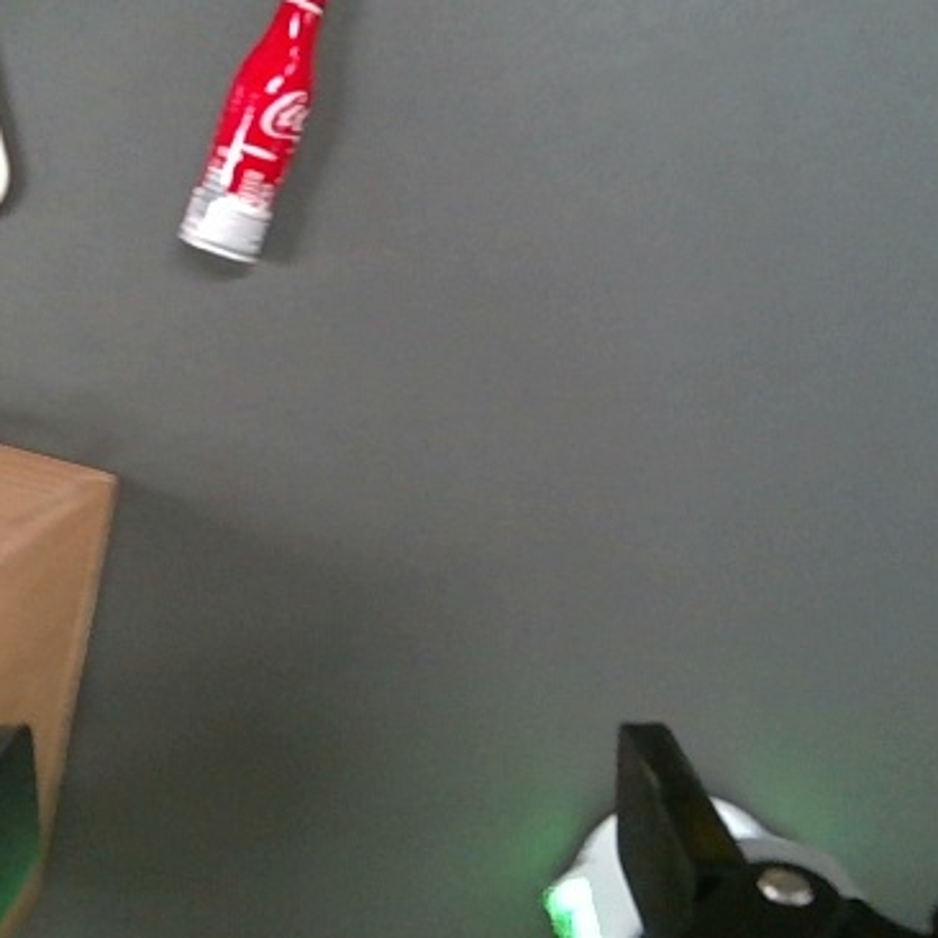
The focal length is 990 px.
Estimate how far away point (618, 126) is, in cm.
66.2
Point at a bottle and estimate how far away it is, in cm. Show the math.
Position in the image: (267, 106)
Edge pixels: (226, 99), (300, 126)
Size in pixels = √((300 - 226)² + (126 - 99)²) = 79 px
True size ≈ 5.0 cm
Distance from the camera = focal length × true size / size in pixels = 990 × 5.0 / 79 = 62.7 cm
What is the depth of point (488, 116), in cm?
66.6
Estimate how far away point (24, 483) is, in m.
0.650
